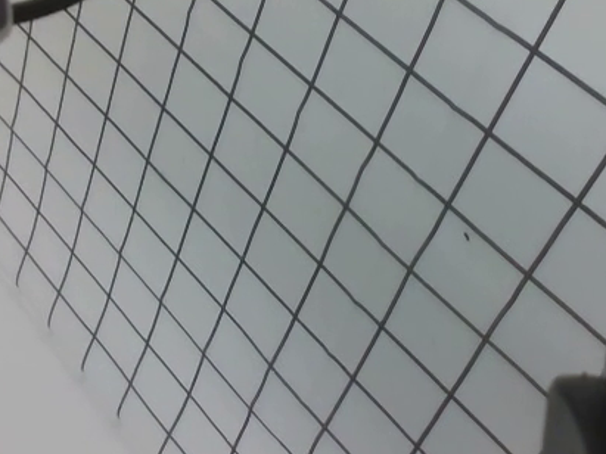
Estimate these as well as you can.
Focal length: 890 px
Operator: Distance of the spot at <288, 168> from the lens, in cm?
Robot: around 48.6 centimeters
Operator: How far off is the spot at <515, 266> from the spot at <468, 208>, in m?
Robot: around 0.035 meters
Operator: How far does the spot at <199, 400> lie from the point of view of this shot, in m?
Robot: around 0.595 meters
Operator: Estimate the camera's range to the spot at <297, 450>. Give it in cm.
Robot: around 53.4 centimeters
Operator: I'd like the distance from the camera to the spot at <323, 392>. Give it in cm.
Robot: around 50.8 centimeters
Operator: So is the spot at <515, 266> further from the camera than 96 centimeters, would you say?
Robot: no
